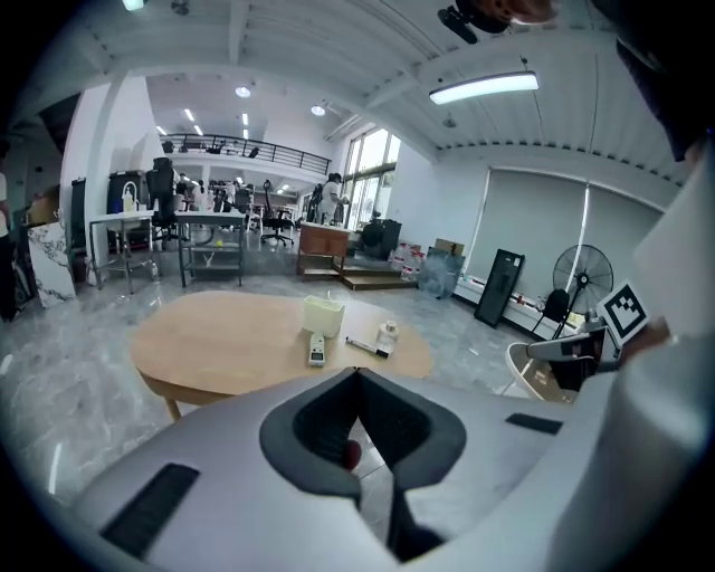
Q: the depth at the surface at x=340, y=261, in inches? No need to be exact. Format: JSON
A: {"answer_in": 103}
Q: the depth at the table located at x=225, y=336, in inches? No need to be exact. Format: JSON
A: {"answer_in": 17}
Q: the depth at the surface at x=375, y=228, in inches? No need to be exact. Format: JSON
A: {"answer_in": 130}
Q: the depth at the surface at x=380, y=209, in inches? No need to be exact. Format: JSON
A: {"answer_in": 194}
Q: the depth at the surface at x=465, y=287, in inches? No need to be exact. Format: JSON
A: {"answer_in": 109}
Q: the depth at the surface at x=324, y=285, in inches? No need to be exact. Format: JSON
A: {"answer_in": 89}
